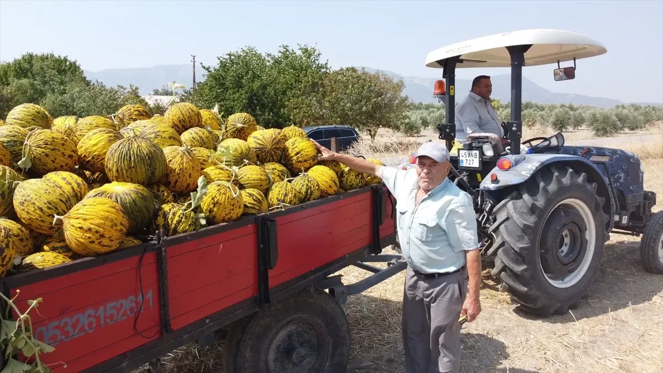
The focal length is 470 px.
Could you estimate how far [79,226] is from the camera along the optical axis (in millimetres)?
2137

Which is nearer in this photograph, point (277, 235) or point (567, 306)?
point (277, 235)

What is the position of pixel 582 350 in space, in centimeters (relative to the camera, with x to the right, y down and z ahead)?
(226, 148, 420)

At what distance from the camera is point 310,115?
21.1 metres

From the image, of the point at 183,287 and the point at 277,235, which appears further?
the point at 277,235

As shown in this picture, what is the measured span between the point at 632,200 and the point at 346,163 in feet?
13.9

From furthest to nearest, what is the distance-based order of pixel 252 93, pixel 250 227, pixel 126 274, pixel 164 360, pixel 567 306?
pixel 252 93, pixel 567 306, pixel 164 360, pixel 250 227, pixel 126 274

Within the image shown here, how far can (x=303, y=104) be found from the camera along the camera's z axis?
21.3 metres

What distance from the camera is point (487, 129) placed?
5590 millimetres

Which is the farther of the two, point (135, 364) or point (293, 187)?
point (293, 187)

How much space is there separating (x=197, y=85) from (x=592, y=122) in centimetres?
2765

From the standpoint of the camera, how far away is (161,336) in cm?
240

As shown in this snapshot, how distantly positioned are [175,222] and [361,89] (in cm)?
1897

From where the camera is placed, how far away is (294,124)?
22062 mm

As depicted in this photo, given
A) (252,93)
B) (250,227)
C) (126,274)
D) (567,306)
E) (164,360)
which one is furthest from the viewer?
(252,93)

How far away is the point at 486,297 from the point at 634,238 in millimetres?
3658

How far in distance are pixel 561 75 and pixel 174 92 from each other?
4701 mm

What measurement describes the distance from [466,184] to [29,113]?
13.4ft

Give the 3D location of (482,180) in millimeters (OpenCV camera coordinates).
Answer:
(1588, -58, 4906)

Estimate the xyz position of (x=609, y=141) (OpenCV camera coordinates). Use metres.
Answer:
(15.00, -2.45, 25.22)

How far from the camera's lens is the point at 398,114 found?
22891 millimetres

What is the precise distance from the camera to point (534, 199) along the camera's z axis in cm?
455

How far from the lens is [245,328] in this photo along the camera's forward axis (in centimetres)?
296
